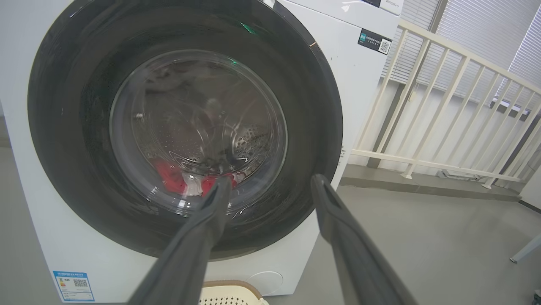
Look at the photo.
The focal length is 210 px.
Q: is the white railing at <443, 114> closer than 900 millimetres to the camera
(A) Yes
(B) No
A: B
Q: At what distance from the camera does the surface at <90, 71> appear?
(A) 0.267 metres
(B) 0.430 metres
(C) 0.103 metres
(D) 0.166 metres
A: A
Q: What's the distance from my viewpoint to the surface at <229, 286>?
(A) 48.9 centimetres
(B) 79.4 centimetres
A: A
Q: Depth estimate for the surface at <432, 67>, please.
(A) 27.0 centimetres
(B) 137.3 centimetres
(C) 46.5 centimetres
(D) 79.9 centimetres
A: B
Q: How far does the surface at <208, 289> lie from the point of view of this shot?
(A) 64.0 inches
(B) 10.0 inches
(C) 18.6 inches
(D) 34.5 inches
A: C
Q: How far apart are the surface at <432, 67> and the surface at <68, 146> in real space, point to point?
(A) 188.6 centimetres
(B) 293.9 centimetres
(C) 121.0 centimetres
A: A
